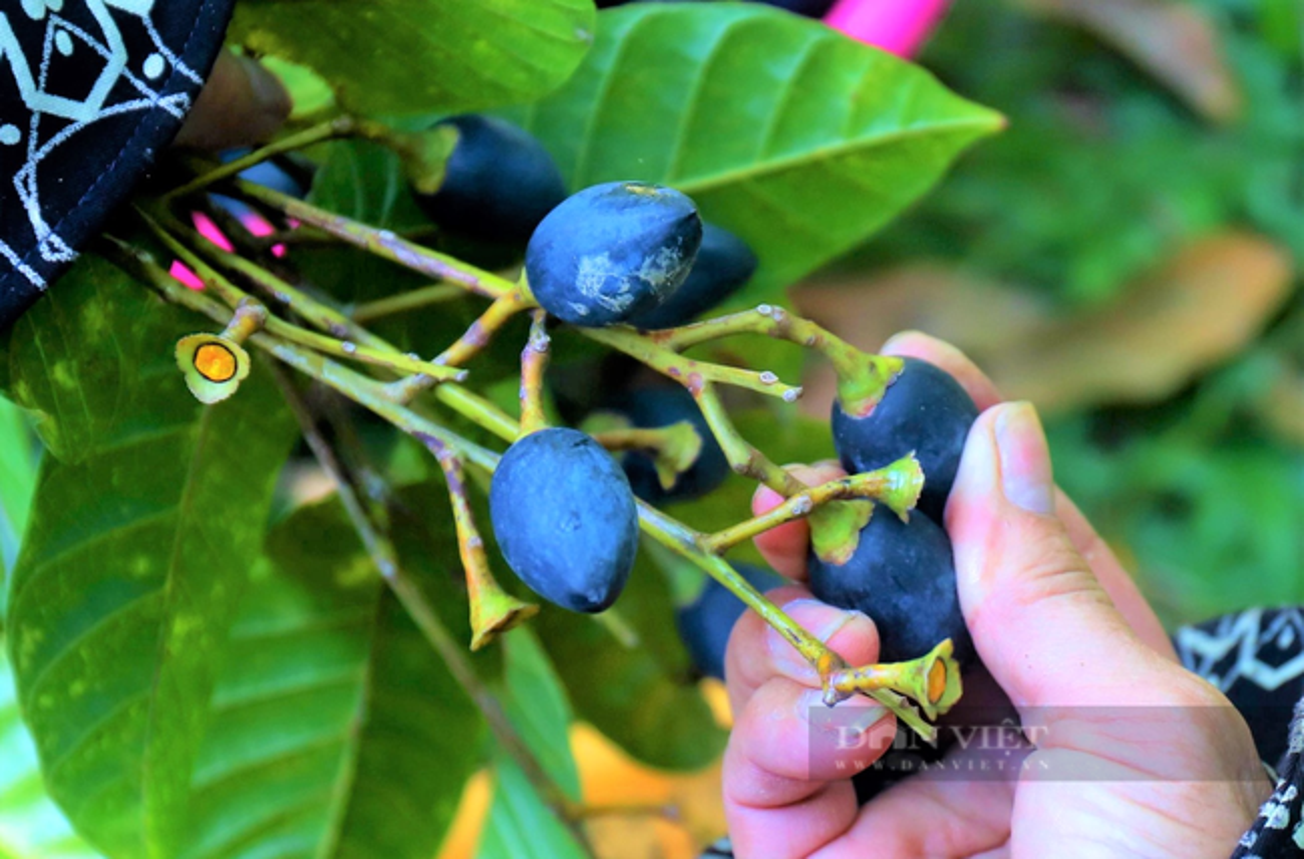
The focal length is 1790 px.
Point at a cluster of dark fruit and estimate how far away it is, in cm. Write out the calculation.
Position in the image: (669, 290)
Opposite edges: (444, 121), (961, 663)
Apparent size = √((961 − 444)² + (663 − 121)²) = 749 px
True size ≈ 14.9 cm
Distance = focal length × true size ÷ apparent size = 1790 × 14.9 ÷ 749 = 35.6 cm
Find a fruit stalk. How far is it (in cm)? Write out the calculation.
Position in the image: (490, 462)
Opposite edges: (105, 245), (935, 733)
Apparent size = √((935 − 105)² + (733 − 245)²) = 963 px
True size ≈ 18.6 cm
Distance = focal length × true size ÷ apparent size = 1790 × 18.6 ÷ 963 = 34.6 cm
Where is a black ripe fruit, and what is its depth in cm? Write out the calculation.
Position in the image: (564, 518)
Opposite edges: (534, 434), (598, 611)
Apparent size = √((598 − 534)² + (611 − 434)²) = 188 px
True size ≈ 3.3 cm
Distance = focal length × true size ÷ apparent size = 1790 × 3.3 ÷ 188 = 31.4 cm
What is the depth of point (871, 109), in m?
0.441
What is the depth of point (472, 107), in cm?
38.8
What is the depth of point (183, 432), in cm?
39.5
